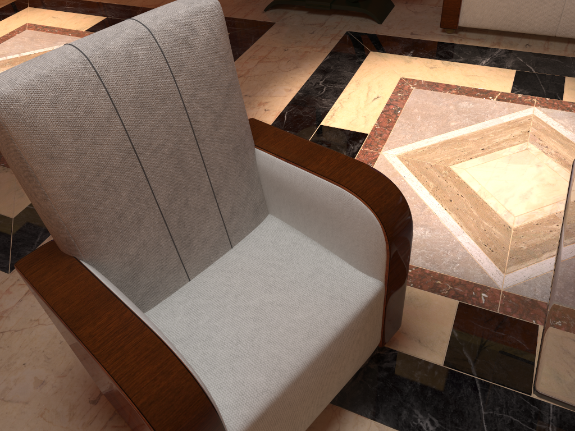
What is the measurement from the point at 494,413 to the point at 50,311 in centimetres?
114

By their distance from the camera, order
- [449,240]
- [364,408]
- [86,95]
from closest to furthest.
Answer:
[86,95], [364,408], [449,240]

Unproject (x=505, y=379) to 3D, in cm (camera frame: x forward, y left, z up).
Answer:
(140, -61, -52)

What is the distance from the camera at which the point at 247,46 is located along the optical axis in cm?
310

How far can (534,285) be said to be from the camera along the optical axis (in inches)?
64.1

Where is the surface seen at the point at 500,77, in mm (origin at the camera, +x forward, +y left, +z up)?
(2606, -1116, 621)

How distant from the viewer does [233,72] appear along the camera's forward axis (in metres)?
1.20

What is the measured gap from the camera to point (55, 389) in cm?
148

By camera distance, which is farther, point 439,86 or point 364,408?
point 439,86

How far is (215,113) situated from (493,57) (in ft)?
7.04

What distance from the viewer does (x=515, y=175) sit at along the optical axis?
203 cm

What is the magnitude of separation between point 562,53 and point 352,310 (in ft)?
7.59

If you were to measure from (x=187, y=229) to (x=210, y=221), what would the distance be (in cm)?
7

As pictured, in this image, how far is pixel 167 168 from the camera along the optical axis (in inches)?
43.9

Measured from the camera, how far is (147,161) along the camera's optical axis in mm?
1075

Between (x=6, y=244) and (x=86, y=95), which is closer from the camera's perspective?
(x=86, y=95)

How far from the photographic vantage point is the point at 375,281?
1251 mm

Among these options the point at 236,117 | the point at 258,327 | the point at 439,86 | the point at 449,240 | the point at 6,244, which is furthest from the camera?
the point at 439,86

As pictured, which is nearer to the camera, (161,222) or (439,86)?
(161,222)

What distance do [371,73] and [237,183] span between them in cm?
168

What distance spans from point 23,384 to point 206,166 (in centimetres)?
93

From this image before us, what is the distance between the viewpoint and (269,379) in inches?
42.1

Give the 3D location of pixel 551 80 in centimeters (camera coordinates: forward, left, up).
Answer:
(254, -135, 59)
